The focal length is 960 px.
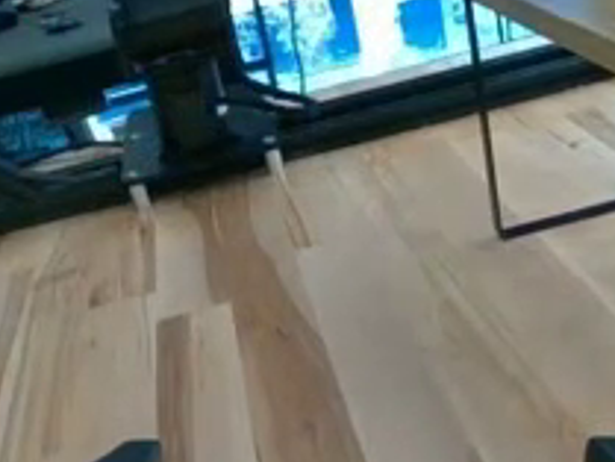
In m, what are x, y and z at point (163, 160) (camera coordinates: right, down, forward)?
(-0.113, -0.054, 0.758)

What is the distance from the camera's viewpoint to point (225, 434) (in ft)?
1.41

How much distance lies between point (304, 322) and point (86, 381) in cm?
12.0

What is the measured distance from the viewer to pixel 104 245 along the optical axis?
68.1 centimetres

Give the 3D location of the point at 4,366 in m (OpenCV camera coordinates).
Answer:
(-0.173, 0.078, 0.538)

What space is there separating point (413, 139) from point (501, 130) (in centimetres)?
6.8

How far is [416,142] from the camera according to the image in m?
0.74

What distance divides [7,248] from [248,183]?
18.8 centimetres

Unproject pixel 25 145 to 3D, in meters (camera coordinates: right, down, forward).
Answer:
(-0.322, -0.096, 1.096)

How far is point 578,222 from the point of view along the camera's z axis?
0.56m

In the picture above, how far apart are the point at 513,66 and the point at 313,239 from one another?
0.30 m

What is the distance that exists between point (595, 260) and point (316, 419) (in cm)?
18.2

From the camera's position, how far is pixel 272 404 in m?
0.45

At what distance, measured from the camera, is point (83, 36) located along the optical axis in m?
1.12

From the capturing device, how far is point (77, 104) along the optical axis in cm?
110.6

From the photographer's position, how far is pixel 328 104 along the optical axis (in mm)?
810

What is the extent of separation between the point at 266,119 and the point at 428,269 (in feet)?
0.91

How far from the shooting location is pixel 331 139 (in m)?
0.77
